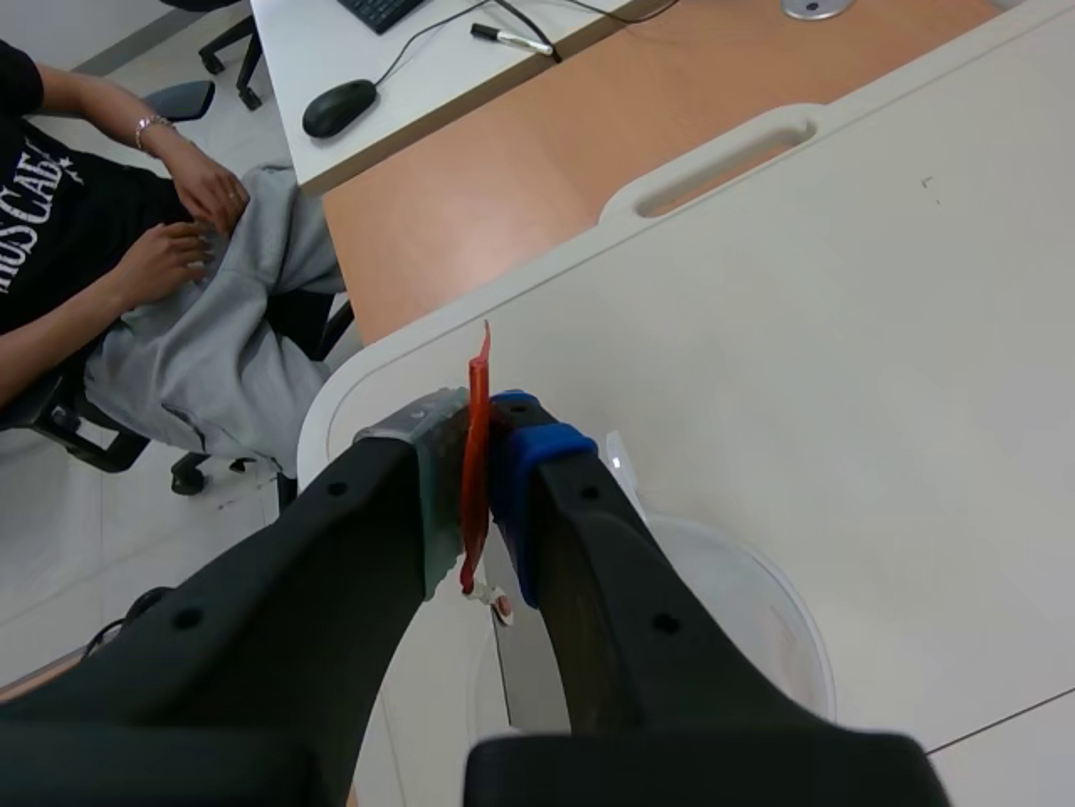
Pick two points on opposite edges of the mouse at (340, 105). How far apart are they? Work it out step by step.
Real span ≈ 10.6 cm
Edges: (304, 130), (373, 84)
Span in pixels = √((373 - 304)² + (130 - 84)²) = 83 px
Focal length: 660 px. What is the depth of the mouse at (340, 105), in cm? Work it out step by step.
Distance = focal length · real span / span in pixels = 660 · 10.6 / 83 = 84.3 cm
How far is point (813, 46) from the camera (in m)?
0.674
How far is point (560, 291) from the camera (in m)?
0.342
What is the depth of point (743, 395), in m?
0.289
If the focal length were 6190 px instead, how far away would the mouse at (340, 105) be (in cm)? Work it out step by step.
Distance = focal length · real span / span in pixels = 6190 · 10.6 / 83 = 790.5 cm
